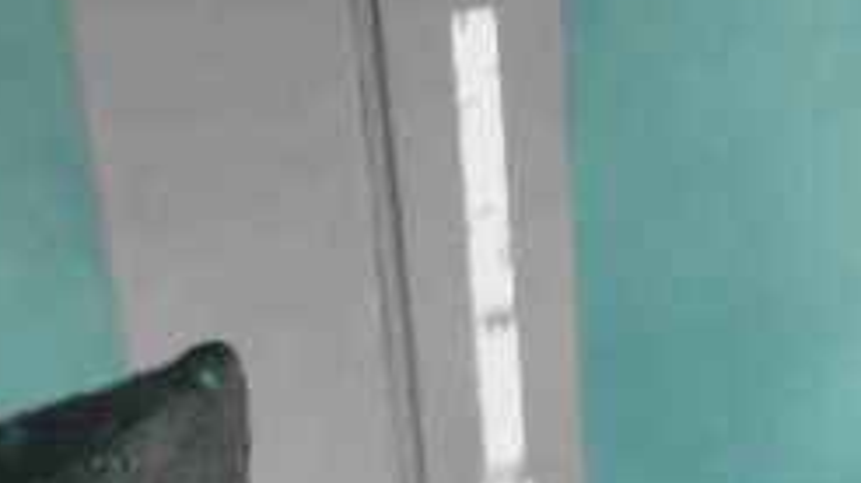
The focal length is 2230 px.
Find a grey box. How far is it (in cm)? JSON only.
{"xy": [323, 19], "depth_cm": 23.4}
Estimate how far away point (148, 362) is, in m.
0.25
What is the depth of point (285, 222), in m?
0.25
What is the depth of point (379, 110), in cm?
24.0
